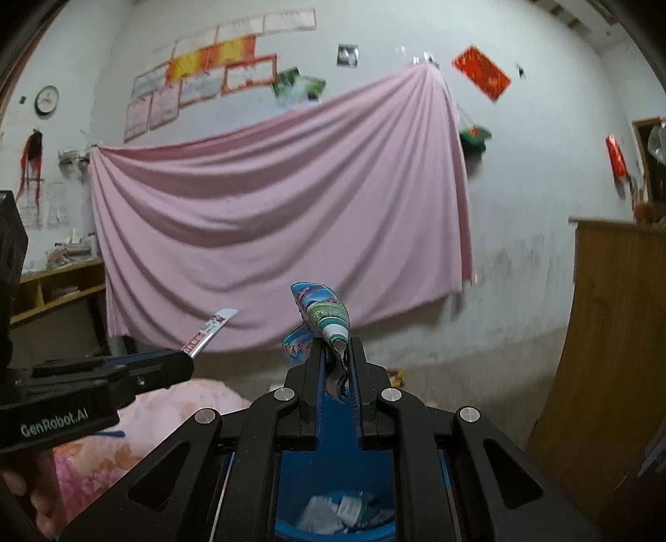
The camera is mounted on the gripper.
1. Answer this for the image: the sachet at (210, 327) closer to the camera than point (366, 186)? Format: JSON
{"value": true}
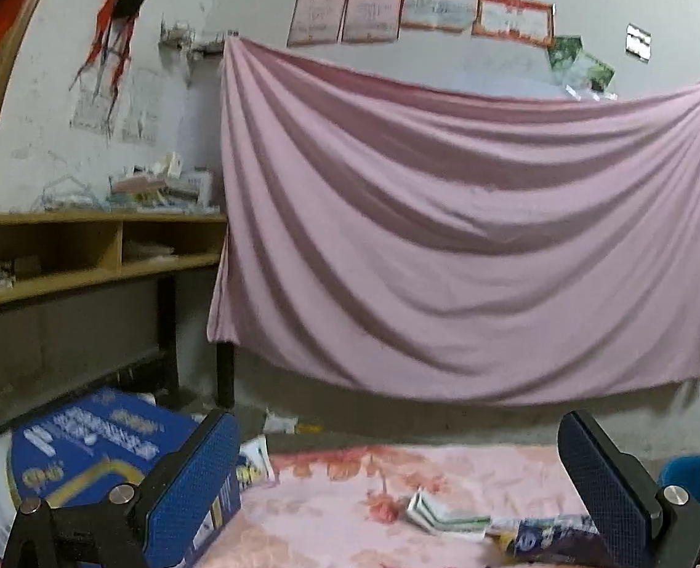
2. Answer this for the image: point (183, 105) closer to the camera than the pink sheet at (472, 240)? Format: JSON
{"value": false}
